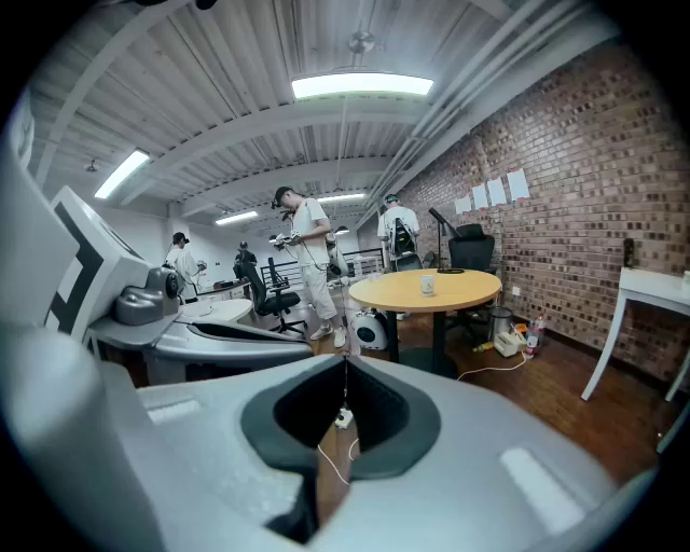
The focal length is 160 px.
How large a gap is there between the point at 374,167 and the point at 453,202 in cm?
192.2

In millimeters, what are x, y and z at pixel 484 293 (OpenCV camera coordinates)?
(635, 87, 613)

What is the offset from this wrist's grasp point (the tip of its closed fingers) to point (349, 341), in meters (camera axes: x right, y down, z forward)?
(0.046, 0.744, 1.758)

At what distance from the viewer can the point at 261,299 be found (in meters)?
1.807

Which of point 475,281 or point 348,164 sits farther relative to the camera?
point 348,164

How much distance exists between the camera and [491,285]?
0.702m

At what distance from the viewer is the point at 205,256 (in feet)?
12.793

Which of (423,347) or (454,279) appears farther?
(423,347)

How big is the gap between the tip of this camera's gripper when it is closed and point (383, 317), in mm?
1635

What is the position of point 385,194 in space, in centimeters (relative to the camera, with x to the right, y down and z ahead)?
(126.9, -262.5, 492.4)

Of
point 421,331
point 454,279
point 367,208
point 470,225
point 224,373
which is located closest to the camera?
point 224,373

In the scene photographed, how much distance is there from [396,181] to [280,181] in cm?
295.7

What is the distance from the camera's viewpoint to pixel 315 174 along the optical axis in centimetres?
306.8

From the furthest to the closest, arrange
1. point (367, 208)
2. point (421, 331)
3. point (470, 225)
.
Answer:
1. point (367, 208)
2. point (421, 331)
3. point (470, 225)

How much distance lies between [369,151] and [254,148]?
88.61 inches

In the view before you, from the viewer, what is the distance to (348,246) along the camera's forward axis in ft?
20.348

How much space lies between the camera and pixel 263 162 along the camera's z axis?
266.1 centimetres

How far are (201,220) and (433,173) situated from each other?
603.3 cm

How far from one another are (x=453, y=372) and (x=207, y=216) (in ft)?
21.266

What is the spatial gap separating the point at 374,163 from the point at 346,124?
4.185 feet

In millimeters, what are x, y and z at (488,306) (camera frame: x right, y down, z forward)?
(1382, 310, 1266)

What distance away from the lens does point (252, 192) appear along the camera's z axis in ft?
10.018

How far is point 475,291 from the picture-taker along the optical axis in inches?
26.25

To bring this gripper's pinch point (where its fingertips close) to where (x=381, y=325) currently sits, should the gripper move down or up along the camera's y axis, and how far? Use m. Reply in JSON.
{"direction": "down", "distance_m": 0.438}

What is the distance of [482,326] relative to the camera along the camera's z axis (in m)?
1.471

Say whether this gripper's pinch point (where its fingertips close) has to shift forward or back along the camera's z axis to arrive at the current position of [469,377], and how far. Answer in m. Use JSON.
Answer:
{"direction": "forward", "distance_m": 0.849}

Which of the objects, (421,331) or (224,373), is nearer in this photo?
(224,373)
